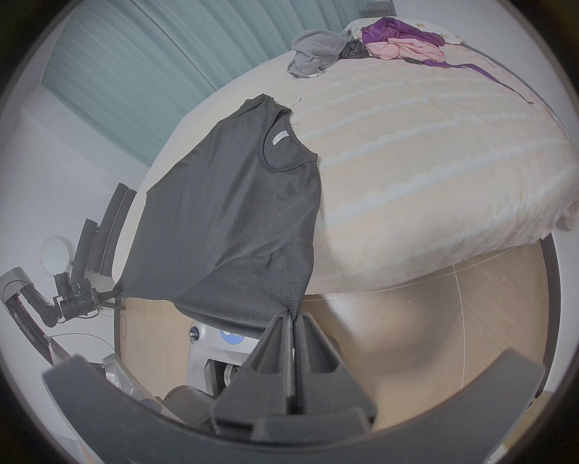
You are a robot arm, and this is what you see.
### From the camera, how far is the surface at (305, 249)?
14.4 cm

### Which sits further from the lens, the surface at (371, 130) or the surface at (189, 271)?
The surface at (189, 271)

### Please tell me the depth of the surface at (357, 99) as seen from the camera.
22.0 cm

### What depth does the camera see the surface at (200, 160) at?
34.0 cm

### How far off is the surface at (371, 130) from the surface at (189, 271)?
35.1 cm

### Can you measure the surface at (357, 99) to the surface at (305, 249)?
29.3 cm

